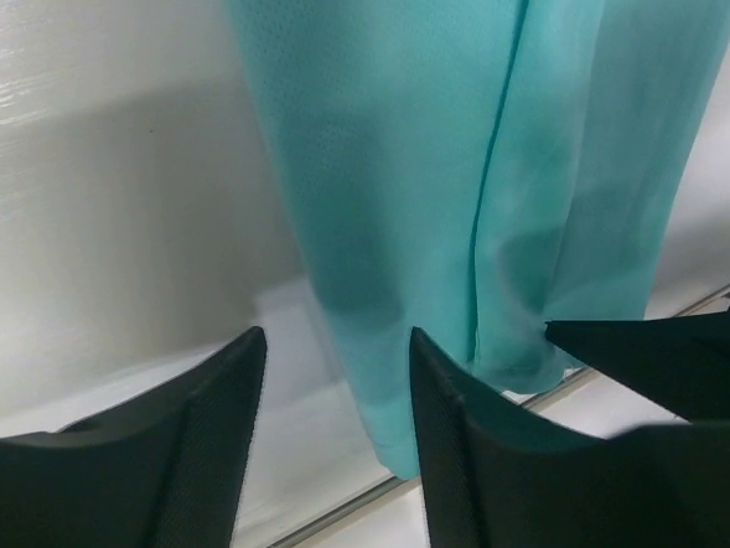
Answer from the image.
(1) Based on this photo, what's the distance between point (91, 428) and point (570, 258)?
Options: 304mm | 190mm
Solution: 190mm
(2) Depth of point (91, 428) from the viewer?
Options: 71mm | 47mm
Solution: 71mm
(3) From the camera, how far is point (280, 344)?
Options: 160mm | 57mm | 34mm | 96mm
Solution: 160mm
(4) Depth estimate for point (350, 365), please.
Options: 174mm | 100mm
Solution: 174mm
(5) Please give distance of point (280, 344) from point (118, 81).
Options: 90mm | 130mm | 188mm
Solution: 90mm
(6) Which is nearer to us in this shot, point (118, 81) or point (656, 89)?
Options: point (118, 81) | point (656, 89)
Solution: point (118, 81)
